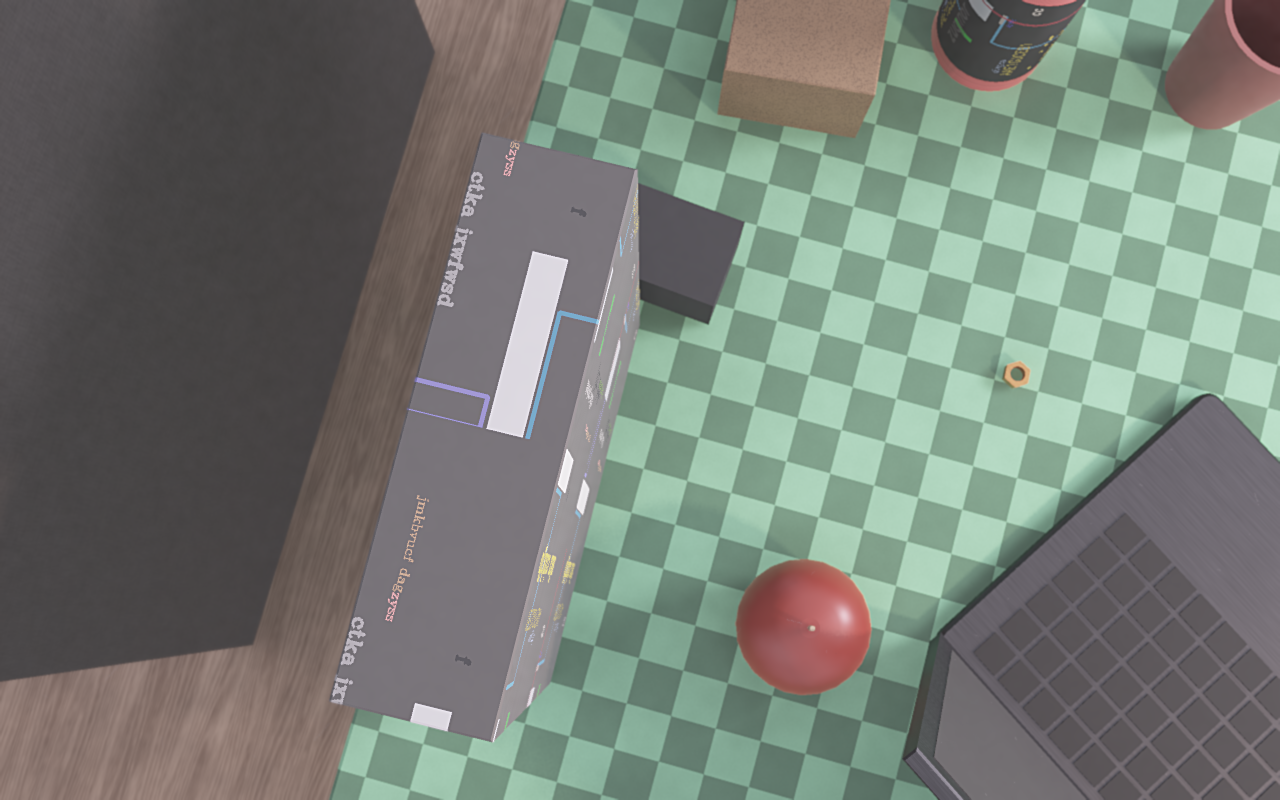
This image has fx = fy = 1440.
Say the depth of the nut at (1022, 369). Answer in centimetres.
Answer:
about 78.3 centimeters
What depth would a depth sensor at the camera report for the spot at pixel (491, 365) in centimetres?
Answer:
about 48.9 centimeters
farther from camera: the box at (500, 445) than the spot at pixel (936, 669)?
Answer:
nope
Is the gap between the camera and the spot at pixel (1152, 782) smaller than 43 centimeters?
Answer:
nope
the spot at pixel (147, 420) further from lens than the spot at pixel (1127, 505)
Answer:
yep
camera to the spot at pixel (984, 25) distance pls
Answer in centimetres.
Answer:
about 73.2 centimeters
